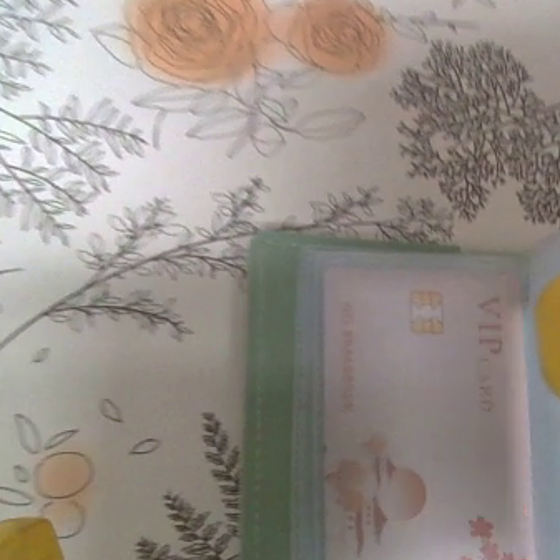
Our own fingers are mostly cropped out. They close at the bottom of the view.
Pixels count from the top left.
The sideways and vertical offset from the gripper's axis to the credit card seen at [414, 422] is 0.9 cm right and 2.6 cm down.
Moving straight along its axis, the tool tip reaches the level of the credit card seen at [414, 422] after 6.5 cm.
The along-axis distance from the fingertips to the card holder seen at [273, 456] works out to 5.9 cm.
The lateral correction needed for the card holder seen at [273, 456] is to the left.
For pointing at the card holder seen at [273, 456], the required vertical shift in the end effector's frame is down.
